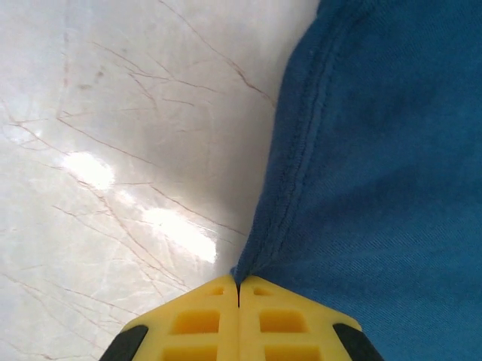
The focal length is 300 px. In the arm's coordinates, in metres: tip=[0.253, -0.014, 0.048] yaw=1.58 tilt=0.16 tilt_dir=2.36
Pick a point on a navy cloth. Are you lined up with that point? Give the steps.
Navy cloth: at (367, 225)
Going straight down, the gripper lands at: (229, 238)
Offset right in the picture ≈ 0.055 m
Offset up in the picture ≈ 0.006 m
Picture right, in the arm's axes = (cos(yaw), sin(yaw)) = (cos(1.58), sin(1.58)) = (-0.009, 1.000)
Picture up, in the arm's axes = (-sin(yaw), cos(yaw)) = (-1.000, -0.009)
Move = offset right · picture right + offset up · picture up = 0.055 · (-0.009, 1.000) + 0.006 · (-1.000, -0.009) = (-0.006, 0.055) m
Target = tip + move = (0.253, -0.014) + (-0.006, 0.055) = (0.247, 0.041) m
Distance to move = √((-0.006)² + 0.055²) = 0.055 m
Lined up (within 0.02 m)? 0.055 ≥ 0.02, so no
